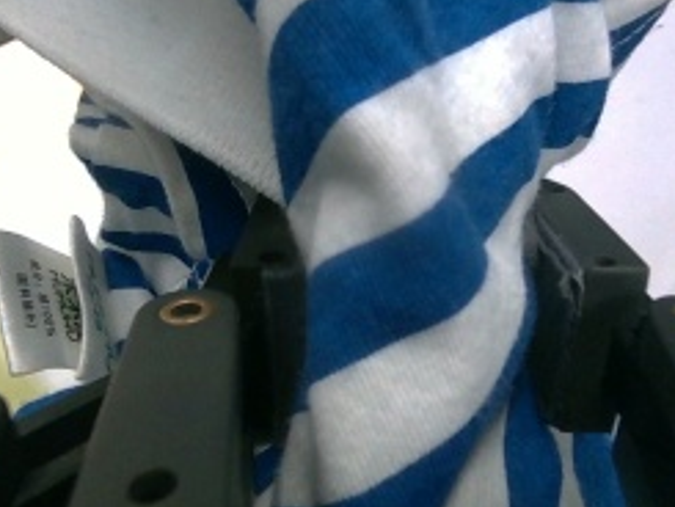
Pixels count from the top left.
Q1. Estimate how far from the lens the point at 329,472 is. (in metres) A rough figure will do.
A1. 0.07

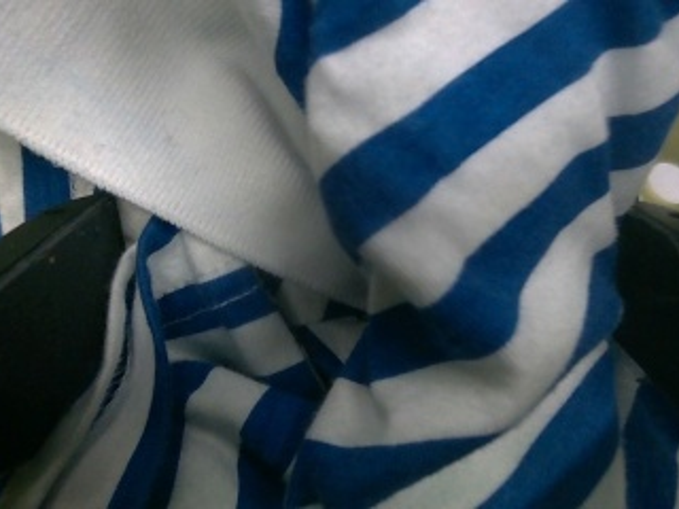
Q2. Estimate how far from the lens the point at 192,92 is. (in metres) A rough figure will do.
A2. 0.07

